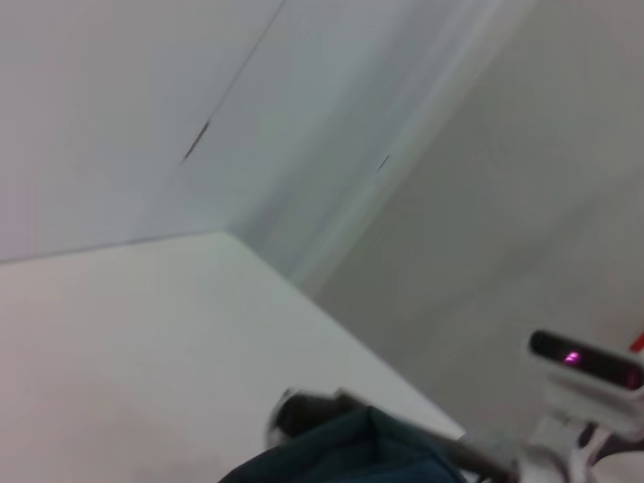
* **point (131,7) camera depth (millimetres):** 441
* **estimated depth of point (235,374) (millimetres):** 623
* **estimated depth of point (312,291) (millimetres):** 1738
* **sensor-to-point (3,115) distance (millimetres):** 417
* **point (293,145) distance from lens (millimetres):** 869
* **camera depth of point (37,372) (millimetres):** 466
* **point (10,379) camera range (millimetres):** 445
